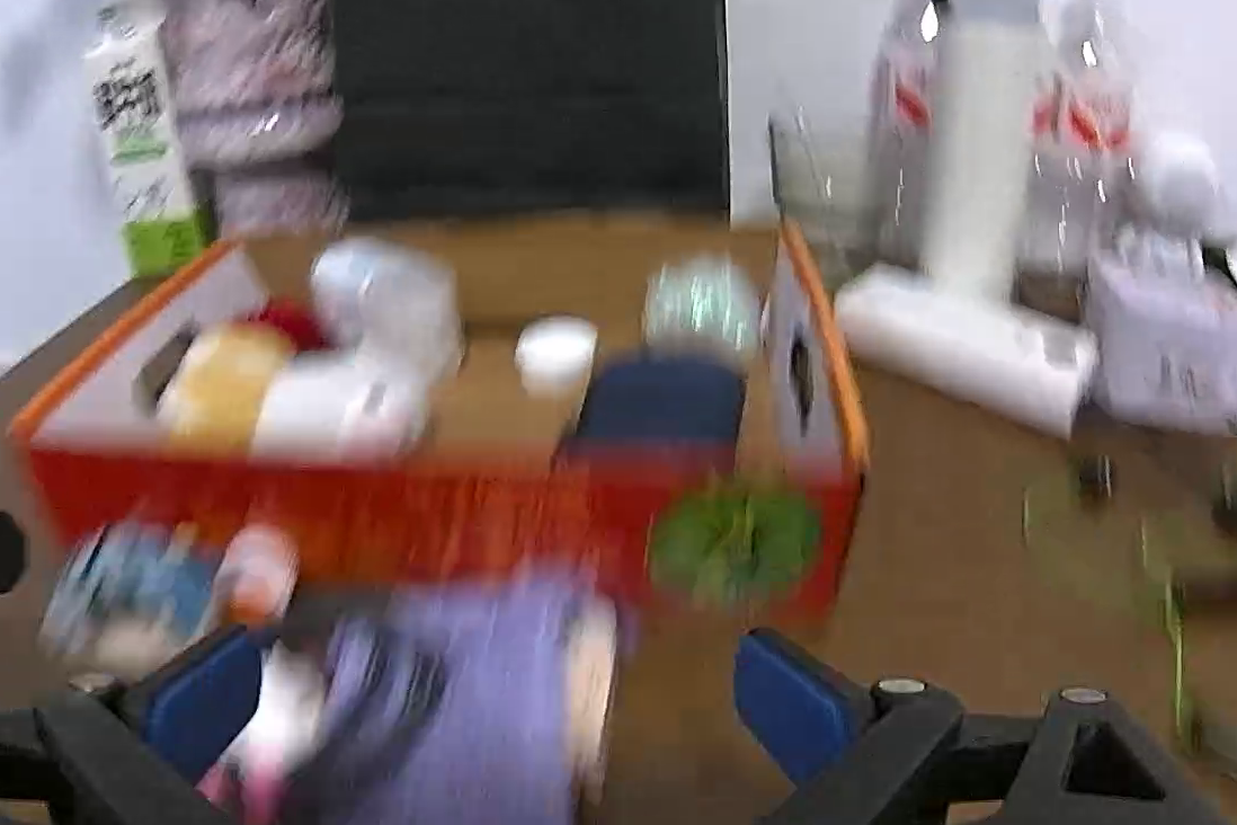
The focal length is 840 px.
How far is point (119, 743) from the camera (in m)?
0.074
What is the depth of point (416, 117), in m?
0.514
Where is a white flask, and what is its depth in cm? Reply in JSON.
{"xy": [977, 134], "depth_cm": 38.6}
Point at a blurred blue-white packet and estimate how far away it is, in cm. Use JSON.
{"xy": [138, 600], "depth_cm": 27.3}
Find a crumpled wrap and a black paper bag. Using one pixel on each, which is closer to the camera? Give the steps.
Crumpled wrap: at (699, 296), depth: about 40.8 cm
Black paper bag: at (527, 10), depth: about 45.9 cm
Comparison: 40.8 < 45.9
Closer: crumpled wrap
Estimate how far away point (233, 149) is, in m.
0.539
